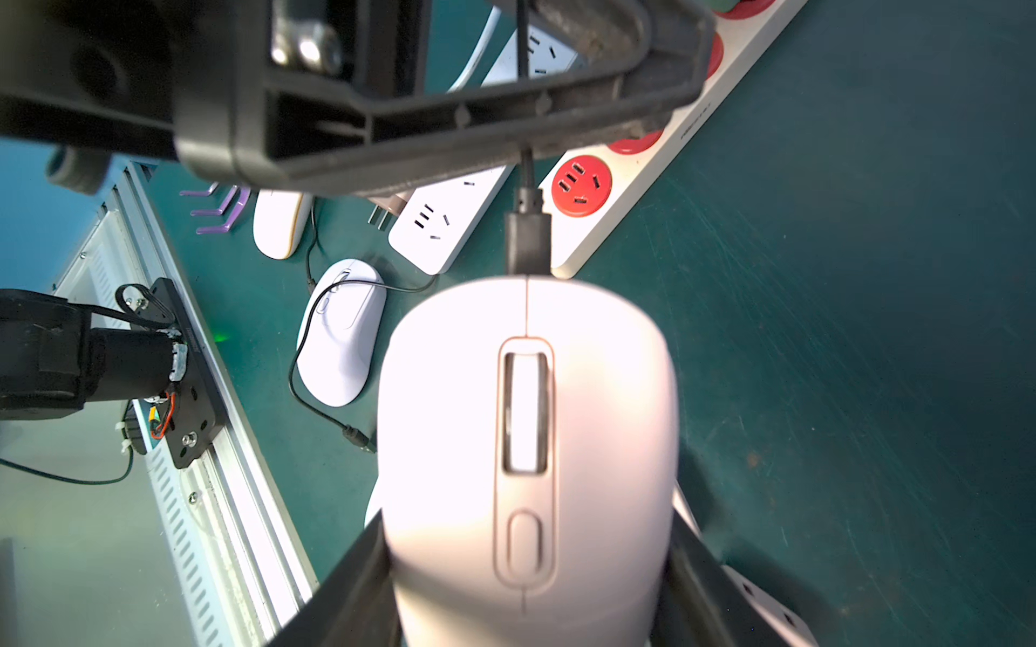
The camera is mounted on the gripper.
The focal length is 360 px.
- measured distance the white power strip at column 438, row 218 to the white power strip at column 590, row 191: 4.1 inches
